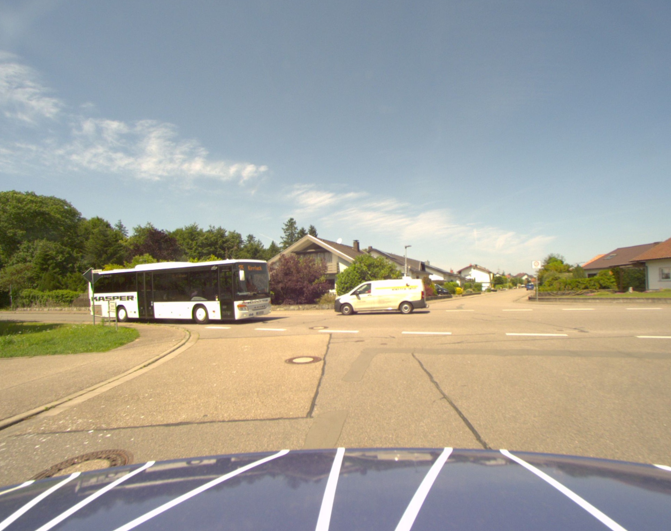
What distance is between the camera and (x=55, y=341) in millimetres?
11171

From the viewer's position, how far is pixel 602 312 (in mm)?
15215

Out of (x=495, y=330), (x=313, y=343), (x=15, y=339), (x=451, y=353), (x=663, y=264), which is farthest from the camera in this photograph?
(x=663, y=264)

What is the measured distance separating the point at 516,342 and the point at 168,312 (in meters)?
15.8

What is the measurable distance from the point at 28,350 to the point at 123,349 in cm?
337

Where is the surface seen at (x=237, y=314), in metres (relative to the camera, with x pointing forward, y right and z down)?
(14.44, -4.48, 2.25)

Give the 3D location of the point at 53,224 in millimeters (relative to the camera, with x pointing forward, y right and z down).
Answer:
(69516, -59814, -8523)

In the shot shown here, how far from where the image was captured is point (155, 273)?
668 inches

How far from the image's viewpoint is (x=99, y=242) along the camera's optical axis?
2356 inches

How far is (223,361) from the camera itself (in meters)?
7.56

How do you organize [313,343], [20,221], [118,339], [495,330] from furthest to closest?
[20,221], [118,339], [495,330], [313,343]

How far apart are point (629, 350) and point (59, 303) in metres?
49.3

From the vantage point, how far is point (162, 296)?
1916cm

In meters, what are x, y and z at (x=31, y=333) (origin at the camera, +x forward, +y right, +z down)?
(15.09, -14.36, 3.22)

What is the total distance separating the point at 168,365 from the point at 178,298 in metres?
10.1

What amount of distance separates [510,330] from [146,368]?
10.7 m

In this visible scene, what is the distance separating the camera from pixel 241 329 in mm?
13704

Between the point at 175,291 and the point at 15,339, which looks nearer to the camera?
the point at 15,339

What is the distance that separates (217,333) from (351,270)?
20229 mm

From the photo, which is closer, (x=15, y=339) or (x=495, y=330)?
(x=495, y=330)

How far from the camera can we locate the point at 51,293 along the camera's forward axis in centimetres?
3754

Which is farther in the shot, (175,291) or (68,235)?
(68,235)

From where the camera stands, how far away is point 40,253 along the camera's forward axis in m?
42.8
